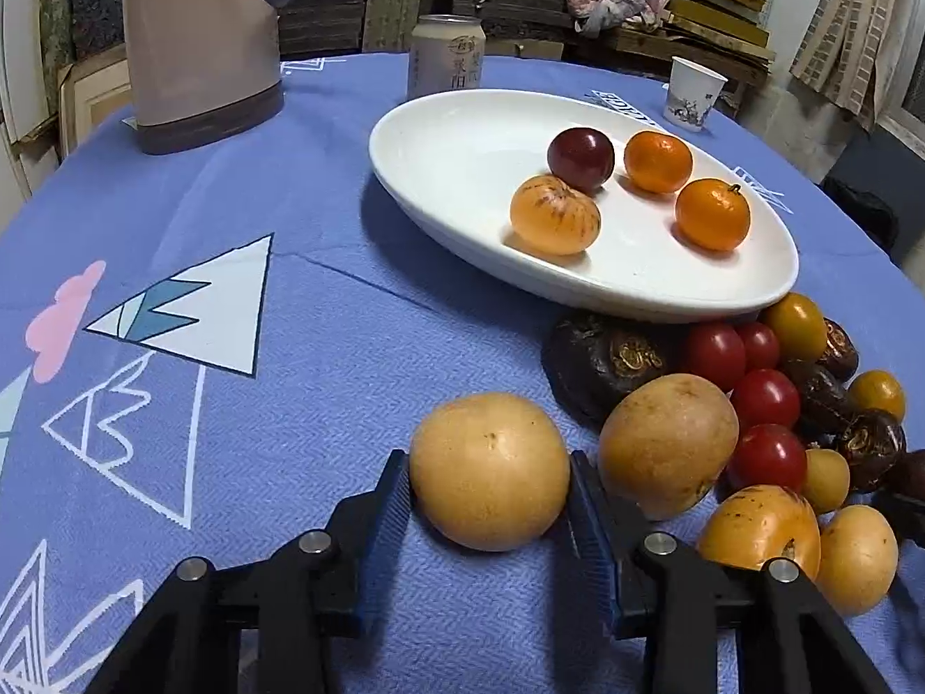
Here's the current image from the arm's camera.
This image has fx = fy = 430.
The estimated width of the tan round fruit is 0.043 m.
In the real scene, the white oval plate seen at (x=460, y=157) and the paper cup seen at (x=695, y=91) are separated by 0.353 m, point to point.
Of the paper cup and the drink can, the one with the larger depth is the paper cup.
